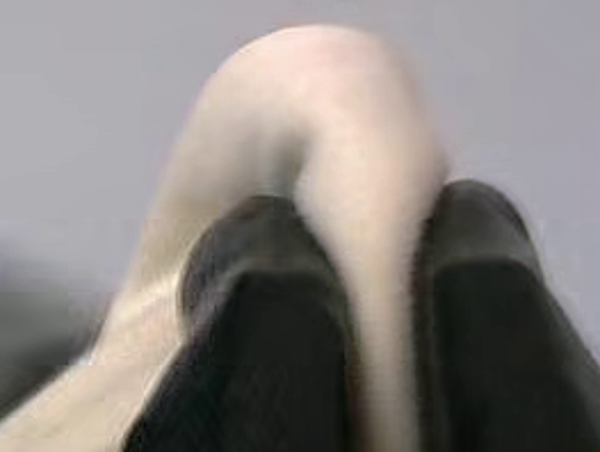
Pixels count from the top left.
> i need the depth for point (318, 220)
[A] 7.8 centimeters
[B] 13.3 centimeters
[A]
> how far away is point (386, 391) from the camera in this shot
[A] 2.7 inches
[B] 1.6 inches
[A]
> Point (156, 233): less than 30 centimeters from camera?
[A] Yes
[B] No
[A]
